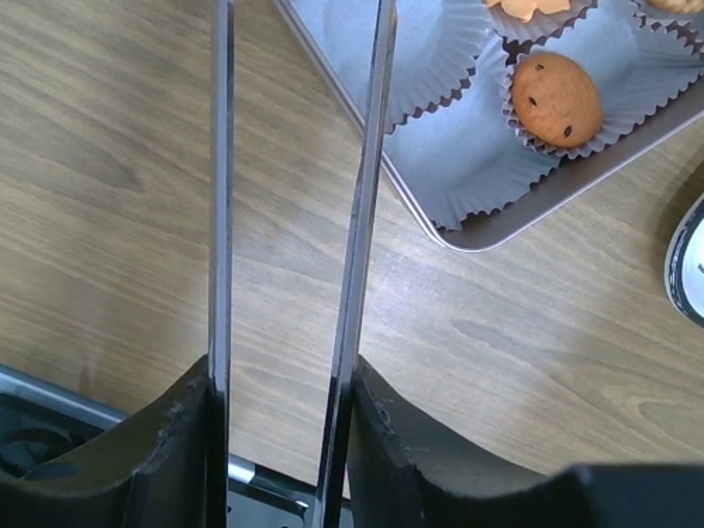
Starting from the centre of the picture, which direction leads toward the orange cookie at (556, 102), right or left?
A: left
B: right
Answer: B: right
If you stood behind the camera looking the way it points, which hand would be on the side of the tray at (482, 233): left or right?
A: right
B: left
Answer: A: right
